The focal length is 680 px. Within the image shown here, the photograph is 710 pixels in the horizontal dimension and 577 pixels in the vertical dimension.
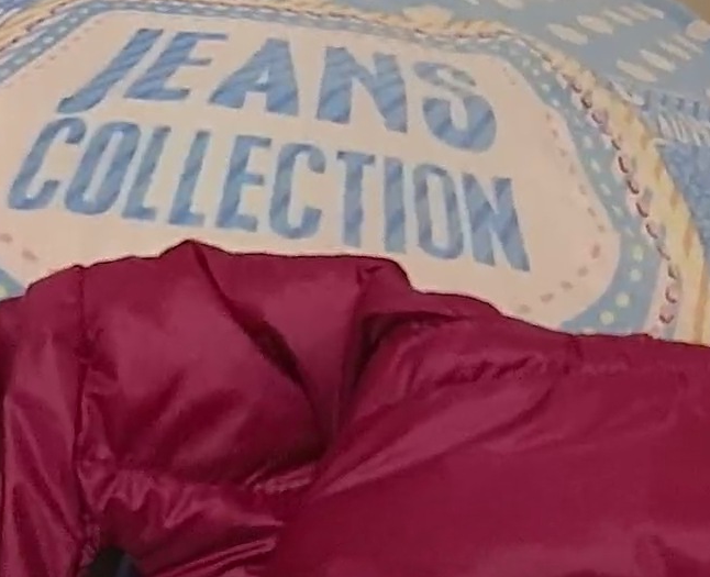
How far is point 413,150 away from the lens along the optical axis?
23.5 centimetres

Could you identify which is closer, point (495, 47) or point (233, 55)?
point (233, 55)

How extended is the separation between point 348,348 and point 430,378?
19 millimetres

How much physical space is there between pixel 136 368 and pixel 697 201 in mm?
245

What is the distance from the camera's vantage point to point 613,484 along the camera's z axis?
85mm

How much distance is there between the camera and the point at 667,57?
430 mm

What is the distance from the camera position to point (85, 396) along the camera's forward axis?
108 mm

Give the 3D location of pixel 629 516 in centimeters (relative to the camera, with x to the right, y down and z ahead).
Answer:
(3.7, 2.8, 8.0)

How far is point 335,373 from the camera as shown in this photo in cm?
11.7

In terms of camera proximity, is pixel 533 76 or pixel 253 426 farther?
pixel 533 76

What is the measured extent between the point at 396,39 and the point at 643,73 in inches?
6.79

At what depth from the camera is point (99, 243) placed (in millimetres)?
170

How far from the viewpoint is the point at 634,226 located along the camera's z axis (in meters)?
0.231

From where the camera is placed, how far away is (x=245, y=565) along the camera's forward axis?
0.102 m

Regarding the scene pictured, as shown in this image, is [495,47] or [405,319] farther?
[495,47]

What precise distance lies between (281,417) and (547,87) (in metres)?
0.258

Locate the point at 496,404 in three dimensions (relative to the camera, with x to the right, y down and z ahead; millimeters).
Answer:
(21, 17, 98)

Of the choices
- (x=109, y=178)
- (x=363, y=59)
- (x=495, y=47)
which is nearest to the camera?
(x=109, y=178)

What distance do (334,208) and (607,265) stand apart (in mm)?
89

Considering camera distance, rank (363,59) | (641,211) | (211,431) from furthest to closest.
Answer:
1. (363,59)
2. (641,211)
3. (211,431)

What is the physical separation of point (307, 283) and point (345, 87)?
159mm

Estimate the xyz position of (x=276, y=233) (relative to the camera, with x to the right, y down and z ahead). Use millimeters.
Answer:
(-21, -15, 185)

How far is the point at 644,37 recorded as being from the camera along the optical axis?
1.493 feet
